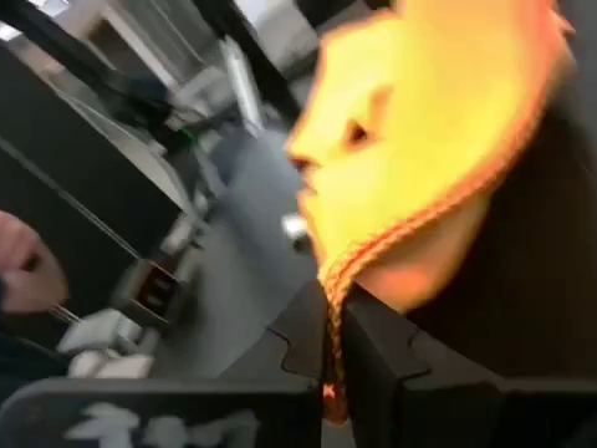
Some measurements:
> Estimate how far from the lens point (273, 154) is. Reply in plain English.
Looks like 18.9 inches.
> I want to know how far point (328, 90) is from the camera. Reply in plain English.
It's about 17.4 inches away.
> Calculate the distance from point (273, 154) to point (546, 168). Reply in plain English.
12.1 inches or so.
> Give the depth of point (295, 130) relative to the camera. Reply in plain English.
19.4 inches or so.
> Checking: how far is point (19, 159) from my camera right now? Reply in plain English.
About 86.2 inches from the camera.
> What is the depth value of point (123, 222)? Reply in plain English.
The depth is 101.9 inches.
